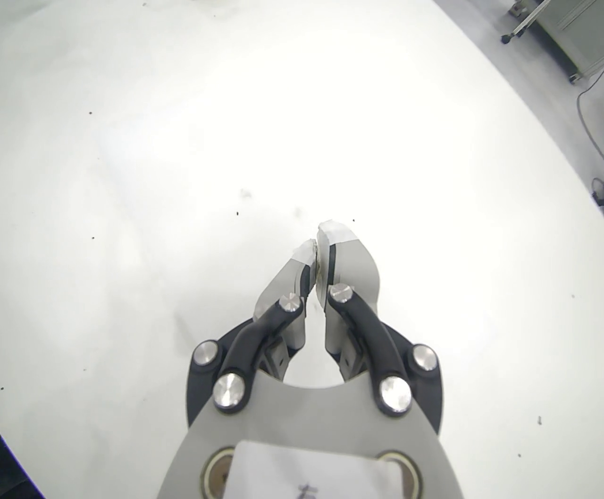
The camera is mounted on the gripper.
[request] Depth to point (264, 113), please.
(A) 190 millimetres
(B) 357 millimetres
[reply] A
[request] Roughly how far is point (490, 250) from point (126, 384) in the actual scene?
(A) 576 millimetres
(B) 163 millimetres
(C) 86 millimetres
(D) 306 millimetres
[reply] D
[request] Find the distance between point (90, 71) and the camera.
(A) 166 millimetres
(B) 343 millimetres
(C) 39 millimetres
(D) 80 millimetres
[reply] A
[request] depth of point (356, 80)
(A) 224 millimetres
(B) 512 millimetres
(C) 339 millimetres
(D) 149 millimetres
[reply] A
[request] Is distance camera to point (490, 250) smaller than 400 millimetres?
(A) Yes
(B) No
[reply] A
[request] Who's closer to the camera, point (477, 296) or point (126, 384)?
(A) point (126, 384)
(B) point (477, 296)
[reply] A
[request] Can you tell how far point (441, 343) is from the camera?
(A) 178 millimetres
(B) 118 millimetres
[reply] A
